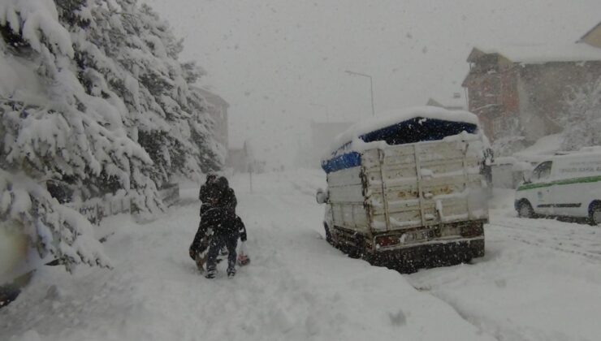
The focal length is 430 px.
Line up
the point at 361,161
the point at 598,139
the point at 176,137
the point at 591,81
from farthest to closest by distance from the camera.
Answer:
the point at 591,81, the point at 598,139, the point at 176,137, the point at 361,161

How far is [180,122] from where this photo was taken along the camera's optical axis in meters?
17.0

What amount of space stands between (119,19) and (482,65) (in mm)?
35422

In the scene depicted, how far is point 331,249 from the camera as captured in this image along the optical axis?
973cm

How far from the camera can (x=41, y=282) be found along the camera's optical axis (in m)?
7.37

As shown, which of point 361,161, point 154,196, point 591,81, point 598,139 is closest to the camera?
point 361,161

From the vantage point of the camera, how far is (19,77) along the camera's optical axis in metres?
5.10

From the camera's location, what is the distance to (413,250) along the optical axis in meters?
7.29

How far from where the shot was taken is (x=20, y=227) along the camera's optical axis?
4.93 m

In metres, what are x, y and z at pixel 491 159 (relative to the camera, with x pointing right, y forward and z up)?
(4.02, 9.09, 0.23)

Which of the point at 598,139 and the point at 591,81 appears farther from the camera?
the point at 591,81

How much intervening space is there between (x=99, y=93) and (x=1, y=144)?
9.27ft

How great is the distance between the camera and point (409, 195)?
740 centimetres

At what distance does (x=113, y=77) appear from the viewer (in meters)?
8.69

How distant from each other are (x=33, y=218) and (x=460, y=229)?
6.33 meters

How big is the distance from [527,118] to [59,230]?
3653 cm

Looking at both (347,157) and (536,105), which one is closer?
(347,157)

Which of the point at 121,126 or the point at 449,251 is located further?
the point at 449,251

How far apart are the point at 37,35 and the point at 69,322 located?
3.54 m

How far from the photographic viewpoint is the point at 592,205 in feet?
37.8

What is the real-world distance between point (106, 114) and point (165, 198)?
16.9 metres

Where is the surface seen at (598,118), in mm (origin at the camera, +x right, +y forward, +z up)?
(17948, 26078, 3159)

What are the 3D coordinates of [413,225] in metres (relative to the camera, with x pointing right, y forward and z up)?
(1.92, 7.34, -0.93)
